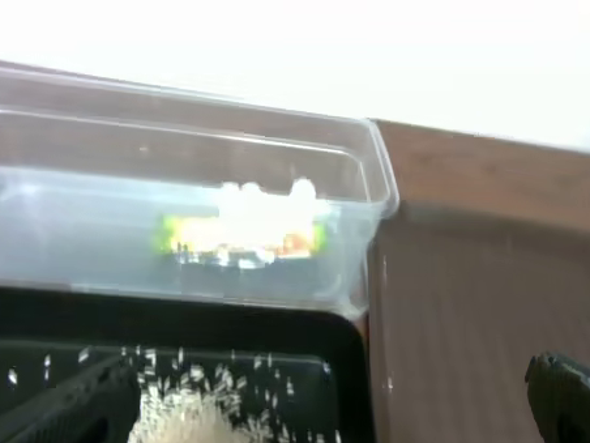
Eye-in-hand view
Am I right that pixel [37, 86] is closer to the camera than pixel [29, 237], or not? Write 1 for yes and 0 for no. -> 0
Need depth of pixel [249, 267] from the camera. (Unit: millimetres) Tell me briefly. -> Along the camera's viewing axis, pixel [249, 267] is 310 mm out.
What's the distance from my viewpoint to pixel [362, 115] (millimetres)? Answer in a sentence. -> In this image, the depth of pixel [362, 115] is roughly 602 mm.
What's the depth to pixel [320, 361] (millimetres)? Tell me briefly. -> By my estimate, pixel [320, 361] is 282 mm from the camera.
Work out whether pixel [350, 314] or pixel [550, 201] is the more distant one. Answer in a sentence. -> Measured from the camera, the farther of pixel [350, 314] and pixel [550, 201] is pixel [550, 201].
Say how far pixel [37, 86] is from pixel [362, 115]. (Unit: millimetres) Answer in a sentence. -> The real-world distance between pixel [37, 86] and pixel [362, 115] is approximately 392 mm.
